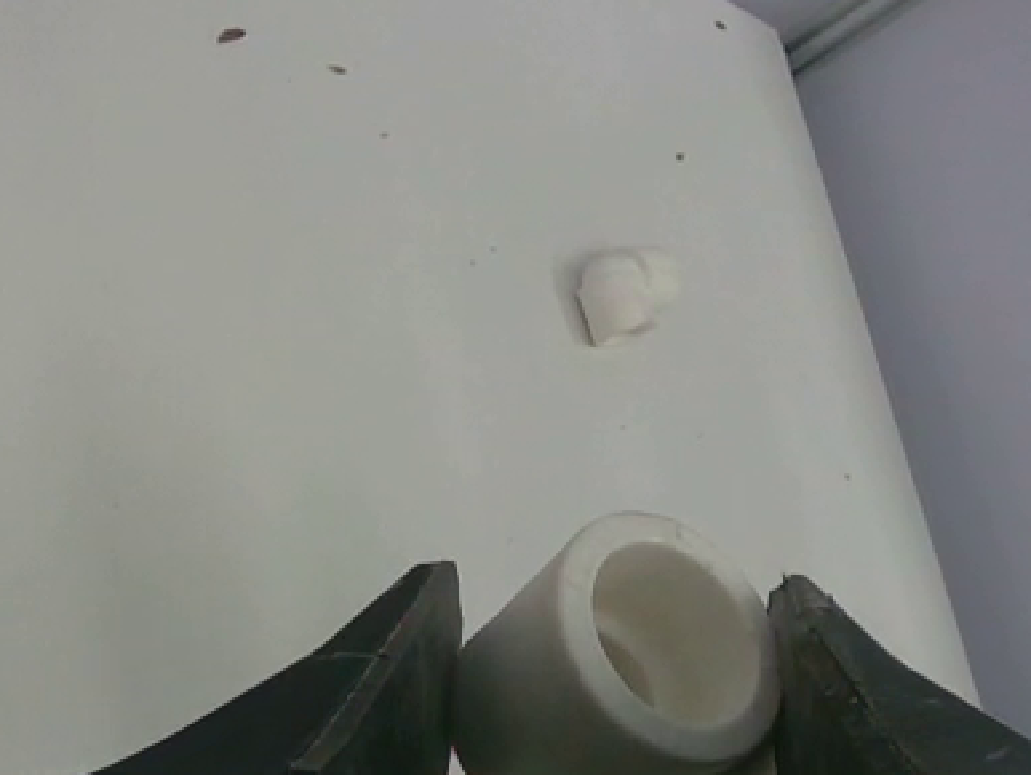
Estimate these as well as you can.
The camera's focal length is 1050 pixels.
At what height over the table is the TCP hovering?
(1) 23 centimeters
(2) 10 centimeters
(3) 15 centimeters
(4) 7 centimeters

1

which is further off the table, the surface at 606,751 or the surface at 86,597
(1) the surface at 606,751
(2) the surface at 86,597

1

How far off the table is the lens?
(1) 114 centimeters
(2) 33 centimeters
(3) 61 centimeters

2

